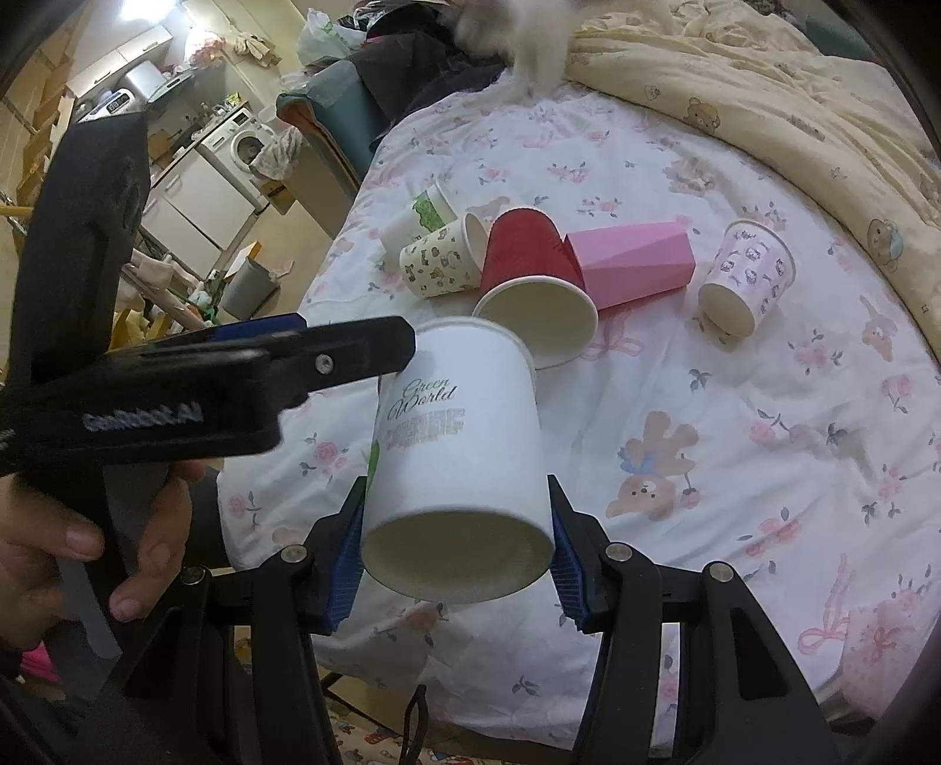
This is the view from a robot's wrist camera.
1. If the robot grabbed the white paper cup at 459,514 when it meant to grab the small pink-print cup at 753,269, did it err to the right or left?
left
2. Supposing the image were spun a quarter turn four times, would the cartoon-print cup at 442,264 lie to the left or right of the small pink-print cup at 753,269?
left
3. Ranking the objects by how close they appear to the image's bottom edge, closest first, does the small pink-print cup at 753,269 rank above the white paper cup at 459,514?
no
